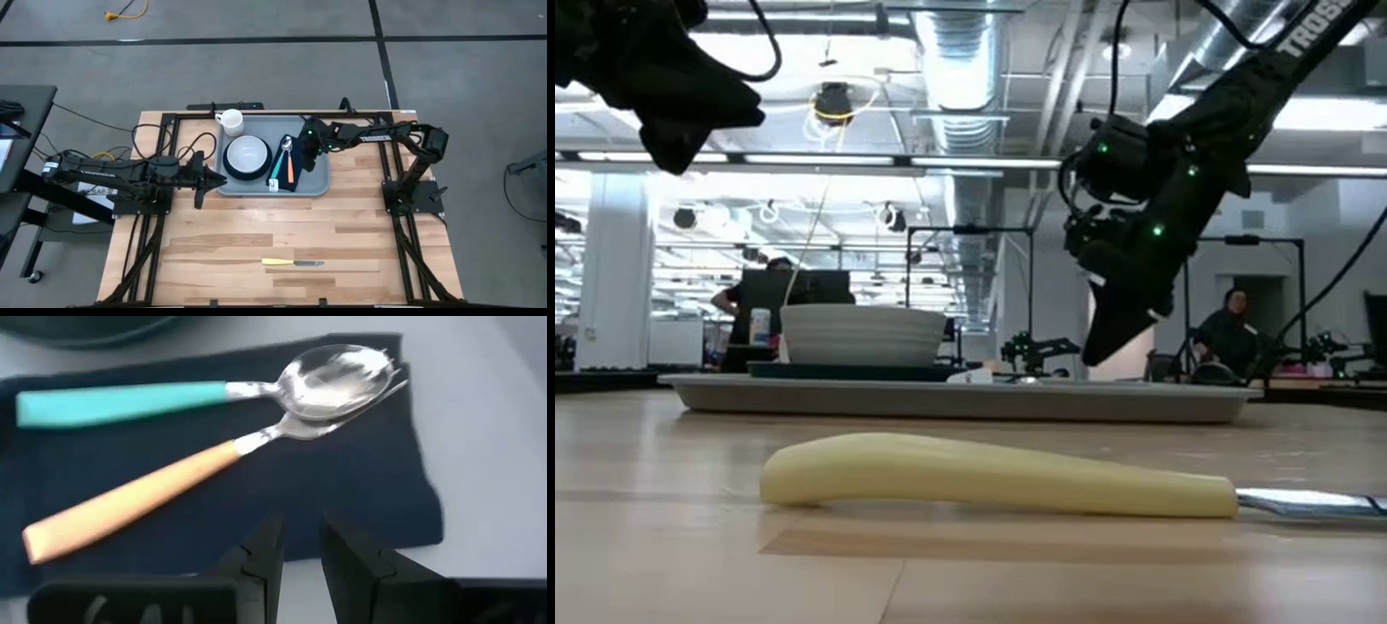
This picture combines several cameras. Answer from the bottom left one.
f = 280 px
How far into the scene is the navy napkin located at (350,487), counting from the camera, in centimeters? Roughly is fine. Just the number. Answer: 14
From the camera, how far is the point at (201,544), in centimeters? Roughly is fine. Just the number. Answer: 14
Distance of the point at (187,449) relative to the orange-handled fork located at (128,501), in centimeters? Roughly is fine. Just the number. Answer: 4
